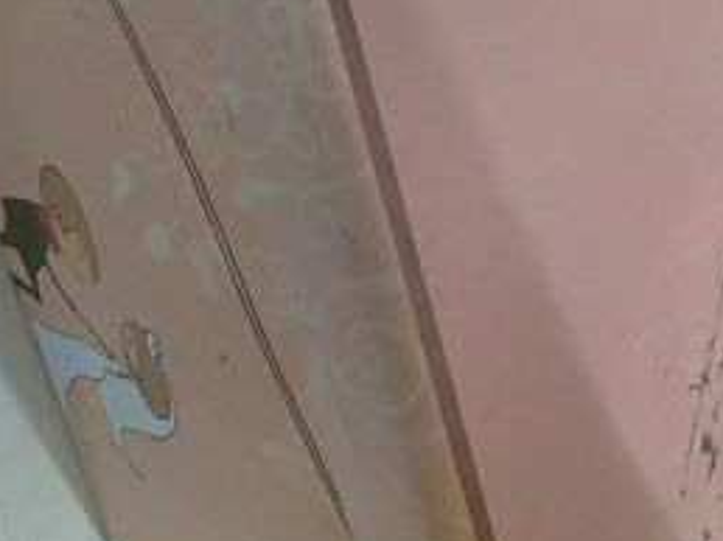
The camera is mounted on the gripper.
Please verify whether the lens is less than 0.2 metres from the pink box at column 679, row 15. yes
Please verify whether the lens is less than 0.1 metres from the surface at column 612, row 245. yes
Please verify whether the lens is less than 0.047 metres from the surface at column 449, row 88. no
